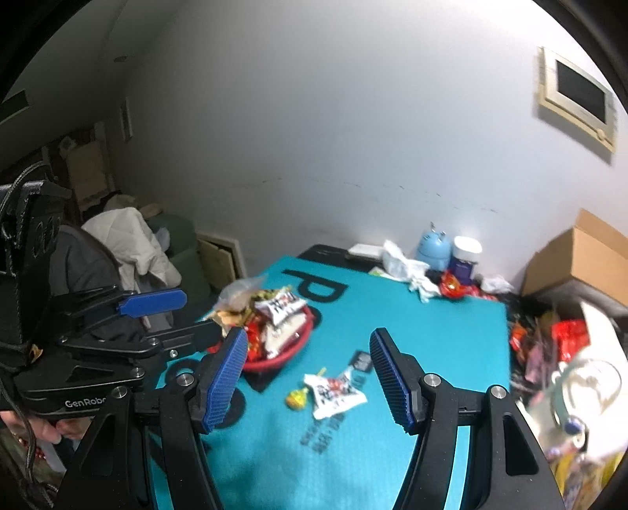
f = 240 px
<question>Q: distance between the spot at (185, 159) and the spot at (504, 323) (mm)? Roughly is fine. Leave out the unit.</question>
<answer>1377</answer>
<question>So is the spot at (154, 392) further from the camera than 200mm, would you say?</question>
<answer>nope</answer>
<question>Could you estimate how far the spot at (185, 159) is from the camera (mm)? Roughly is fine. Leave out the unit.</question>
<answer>1016</answer>
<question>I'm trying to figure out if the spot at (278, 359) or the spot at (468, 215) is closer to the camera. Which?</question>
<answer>spot at (278, 359)</answer>
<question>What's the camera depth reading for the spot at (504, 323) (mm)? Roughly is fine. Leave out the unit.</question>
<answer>356</answer>
